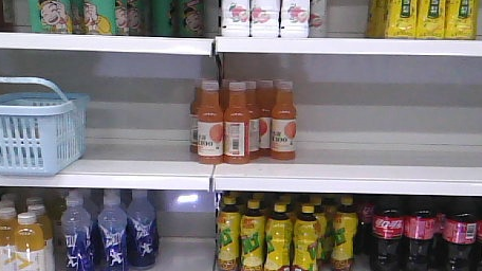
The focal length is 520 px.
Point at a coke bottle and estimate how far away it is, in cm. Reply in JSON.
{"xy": [387, 224], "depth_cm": 113.3}
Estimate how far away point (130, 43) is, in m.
1.077
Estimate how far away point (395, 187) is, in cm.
100.1
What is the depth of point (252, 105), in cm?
108.2
